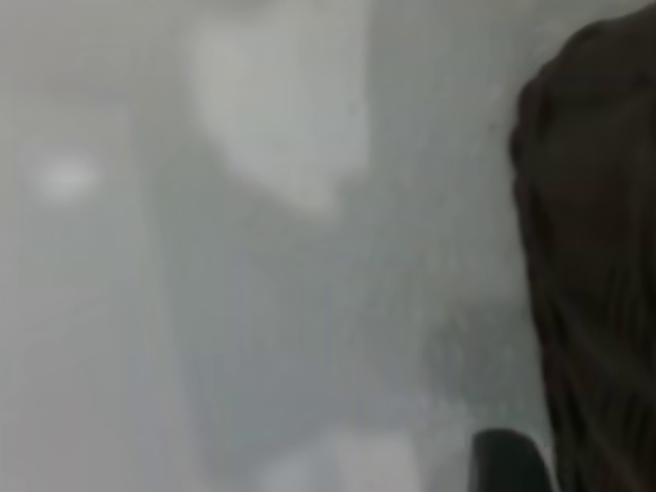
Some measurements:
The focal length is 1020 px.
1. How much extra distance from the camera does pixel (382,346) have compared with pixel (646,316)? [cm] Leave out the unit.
6.5
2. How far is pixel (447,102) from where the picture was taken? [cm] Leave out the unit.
23.2
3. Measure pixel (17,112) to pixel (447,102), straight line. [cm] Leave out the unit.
9.3
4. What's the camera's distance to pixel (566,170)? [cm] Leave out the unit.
20.1
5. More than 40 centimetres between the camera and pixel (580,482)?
No
